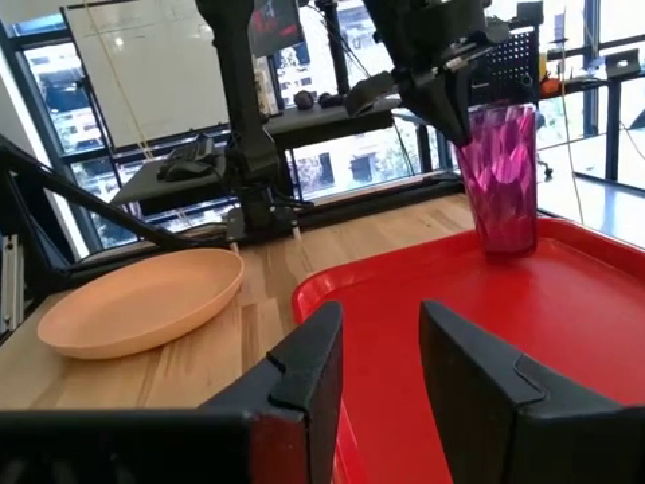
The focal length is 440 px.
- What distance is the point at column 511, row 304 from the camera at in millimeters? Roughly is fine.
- Around 427 millimetres.
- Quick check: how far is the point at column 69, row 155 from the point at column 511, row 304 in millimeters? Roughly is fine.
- It comes to 3500 millimetres.
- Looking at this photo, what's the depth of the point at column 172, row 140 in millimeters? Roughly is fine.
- Maybe 3125 millimetres.
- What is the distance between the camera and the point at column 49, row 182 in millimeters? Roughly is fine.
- Its depth is about 683 millimetres.
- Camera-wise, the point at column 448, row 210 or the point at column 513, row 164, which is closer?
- That's the point at column 513, row 164.
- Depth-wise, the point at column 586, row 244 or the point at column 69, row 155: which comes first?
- The point at column 586, row 244 sits closer.
